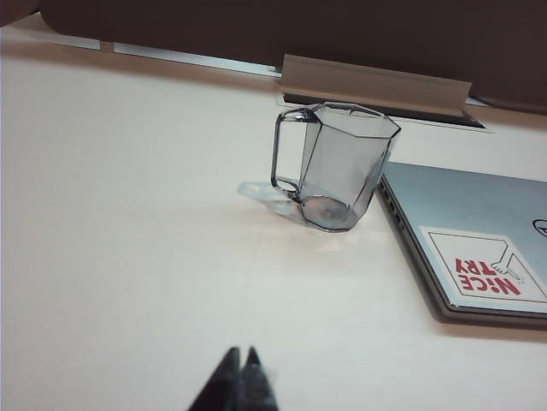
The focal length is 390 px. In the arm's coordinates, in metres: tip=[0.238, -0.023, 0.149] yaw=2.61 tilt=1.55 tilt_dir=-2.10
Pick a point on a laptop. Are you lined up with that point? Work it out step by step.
Laptop: at (479, 241)
Going straight down, the gripper lands: below the picture
Offset right in the picture ~ 0.209 m
Offset up in the picture ~ 0.240 m
Picture right, in the arm's axes = (cos(yaw), sin(yaw)) = (cos(2.61), sin(2.61)) = (-0.862, 0.507)
Picture up, in the arm's axes = (-sin(yaw), cos(yaw)) = (-0.507, -0.862)
Move = offset right * picture right + offset up * picture up = 0.209 * (-0.862, 0.507) + 0.240 * (-0.507, -0.862) = (-0.302, -0.101) m
New position = tip + move = (0.238, -0.023) + (-0.302, -0.101) = (-0.064, -0.124) m
Length of the move = sqrt((-0.302)**2 + (-0.101)**2) = 0.318 m
Lined up (within 0.02 m)? 0.318 >= 0.02, so no
